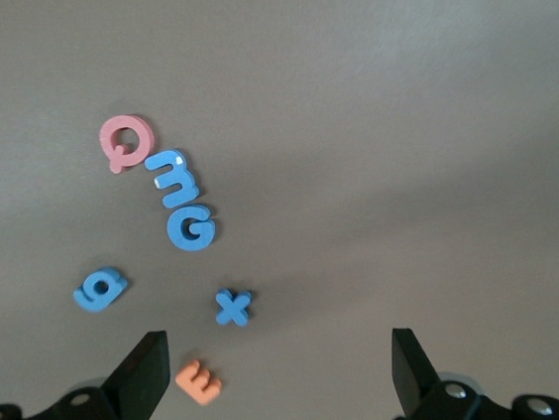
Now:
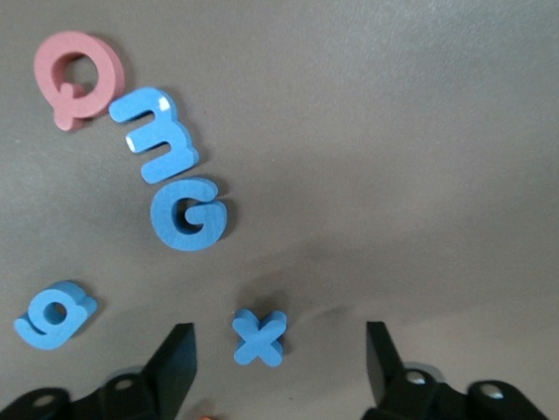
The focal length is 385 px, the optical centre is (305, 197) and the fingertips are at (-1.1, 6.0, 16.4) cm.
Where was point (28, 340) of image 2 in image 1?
[81, 304]
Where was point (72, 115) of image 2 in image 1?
[121, 165]
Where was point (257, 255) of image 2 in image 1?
[233, 254]
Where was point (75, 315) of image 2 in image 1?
[114, 289]
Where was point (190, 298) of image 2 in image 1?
[189, 280]
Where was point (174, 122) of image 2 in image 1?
[185, 171]
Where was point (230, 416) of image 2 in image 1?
[212, 358]
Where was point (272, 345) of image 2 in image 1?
[241, 312]
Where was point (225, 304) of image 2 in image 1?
[211, 284]
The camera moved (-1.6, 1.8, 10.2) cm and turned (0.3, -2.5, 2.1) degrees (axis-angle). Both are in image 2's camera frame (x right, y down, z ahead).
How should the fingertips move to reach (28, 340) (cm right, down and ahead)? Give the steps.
Match in image 1: (81, 304)
Lens distortion: small
Without the rotation = (81, 304) rotated by (-0.3, 2.5, -2.1) degrees = (107, 311)
Disparity in x = 107 - 28 = 79 px
Pixels from centre = 107 - 305 = -198 px
Depth = (focal length × move right - pixels from centre × move ahead) / disparity = (385 × (-1.6) - (-198) × 10.2) / 79 = (-616 - (-2019.6)) / 79 = 1403.6 / 79 = 17.8 cm
Right of the camera ≈ -13.0 cm
Down from the camera ≈ 6.7 cm
From the fingertips = (right, down, depth) - fingertips = (-13.0, 6.7, 17.8) - (-1.1, 6.0, 16.4) = (-11.9, 0.7, 1.4) cm
Would closing now pinch that exact spot? no
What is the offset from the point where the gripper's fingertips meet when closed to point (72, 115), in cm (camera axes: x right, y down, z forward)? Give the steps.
Match in image 1: (121, 165)
Lens distortion: small
Without the rotation = (121, 165) rotated by (-0.3, 2.5, -2.1) degrees = (140, 174)
Disparity in x = 140 - 72 = 68 px
Pixels from centre = 140 - 305 = -165 px
Depth = (focal length × move right - pixels from centre × move ahead) / disparity = (385 × (-1.6) - (-165) × 10.2) / 68 = (-616 - (-1683)) / 68 = 1067 / 68 = 15.7 cm
Right of the camera = (x - centre x) × depth / focal length = (72 - 305) × 15.7 / 385 = -9.5 cm
Down from the camera = (y - centre y) × depth / focal length = (115 - 197) × 15.7 / 385 = -3.3 cm
From the fingertips = (right, down, depth) - fingertips = (-9.5, -3.3, 15.7) - (-1.1, 6.0, 16.4) = (-8.4, -9.3, -0.7) cm
Would closing now pinch that exact spot? no
